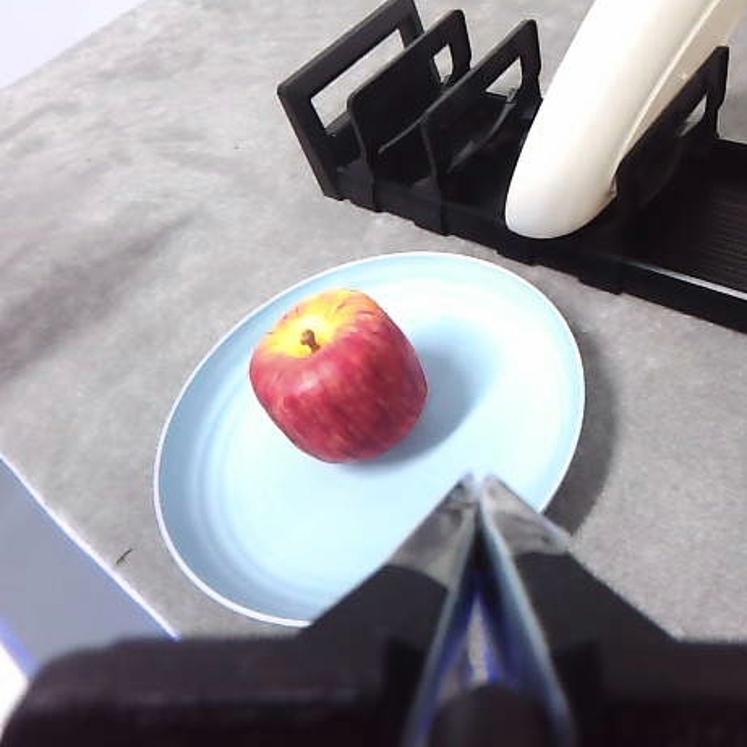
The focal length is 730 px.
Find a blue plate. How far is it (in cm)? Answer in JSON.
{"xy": [483, 360], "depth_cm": 36.0}
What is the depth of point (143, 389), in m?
0.41
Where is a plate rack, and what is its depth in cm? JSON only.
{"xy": [710, 230], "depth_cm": 38.9}
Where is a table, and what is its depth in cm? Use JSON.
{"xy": [726, 473], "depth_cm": 30.4}
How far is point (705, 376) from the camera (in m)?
0.34
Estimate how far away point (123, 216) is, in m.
0.52
